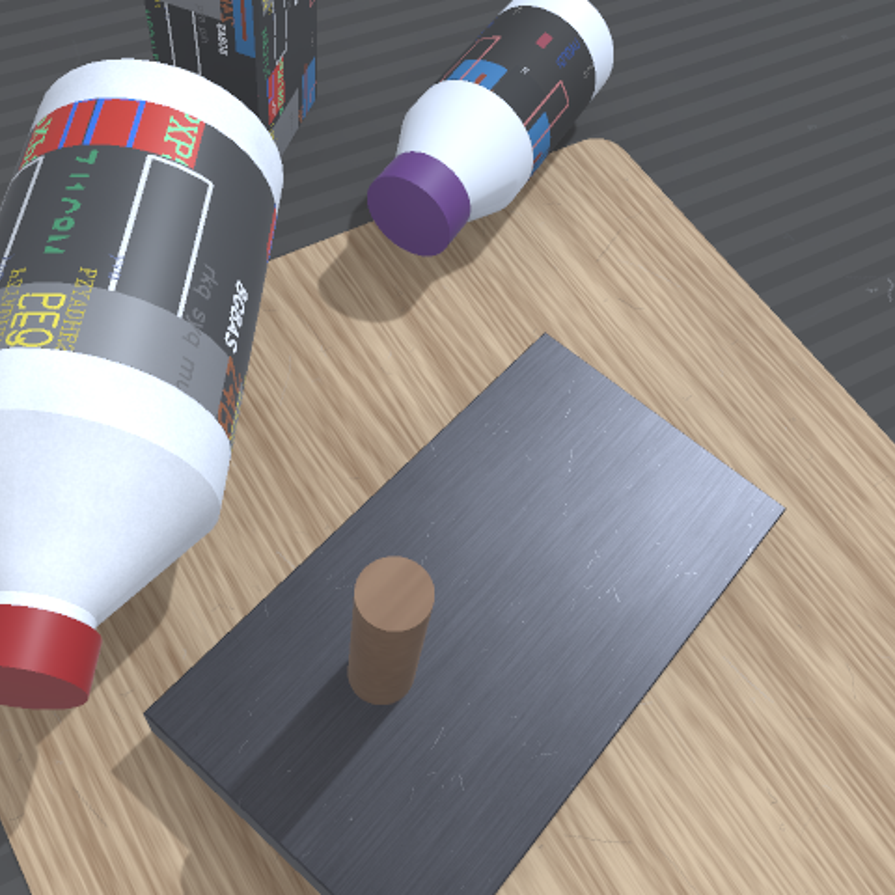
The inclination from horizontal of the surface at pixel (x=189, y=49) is 90°.
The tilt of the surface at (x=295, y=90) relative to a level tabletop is 90°.
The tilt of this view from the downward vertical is 31°.
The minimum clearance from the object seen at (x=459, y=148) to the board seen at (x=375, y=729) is 4.1 centimeters.
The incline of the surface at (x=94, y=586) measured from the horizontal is 64°.
